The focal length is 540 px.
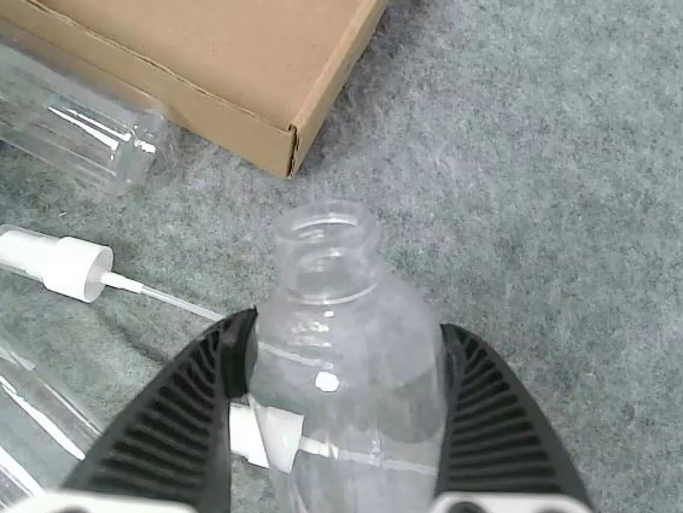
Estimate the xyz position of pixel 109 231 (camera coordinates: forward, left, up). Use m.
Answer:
(0.233, 0.099, 0.011)

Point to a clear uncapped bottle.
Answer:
[337,318]

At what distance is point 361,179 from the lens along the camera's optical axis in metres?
0.251

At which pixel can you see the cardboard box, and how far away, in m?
(252, 65), 0.254 m

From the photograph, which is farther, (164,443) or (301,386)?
(301,386)

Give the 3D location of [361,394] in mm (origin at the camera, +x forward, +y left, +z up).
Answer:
(125, -5, -31)

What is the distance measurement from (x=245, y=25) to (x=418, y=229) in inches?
4.99

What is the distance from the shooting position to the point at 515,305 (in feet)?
0.817

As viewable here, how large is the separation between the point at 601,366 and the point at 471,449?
0.185m

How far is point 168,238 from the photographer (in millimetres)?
235

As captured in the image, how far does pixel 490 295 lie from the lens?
9.78 inches

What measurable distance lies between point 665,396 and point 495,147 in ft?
0.455

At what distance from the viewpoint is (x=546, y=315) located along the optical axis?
0.250 meters

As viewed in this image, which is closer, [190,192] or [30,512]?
[30,512]

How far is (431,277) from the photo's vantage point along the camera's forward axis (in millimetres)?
247

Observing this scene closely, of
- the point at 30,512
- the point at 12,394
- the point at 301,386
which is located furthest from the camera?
the point at 12,394

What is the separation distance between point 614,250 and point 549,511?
0.214 meters

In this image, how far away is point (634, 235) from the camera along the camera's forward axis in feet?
0.861

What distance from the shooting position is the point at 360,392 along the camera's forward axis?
125 millimetres
